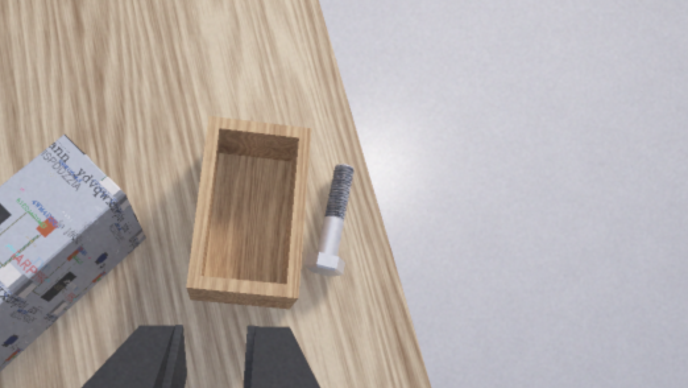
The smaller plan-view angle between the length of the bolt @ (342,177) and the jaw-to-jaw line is 78°.
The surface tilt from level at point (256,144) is 90°.
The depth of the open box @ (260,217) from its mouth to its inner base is 0.03 meters.
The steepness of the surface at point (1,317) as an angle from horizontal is 90°.
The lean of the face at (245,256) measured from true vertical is 90°.
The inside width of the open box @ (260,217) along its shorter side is 0.04 meters.
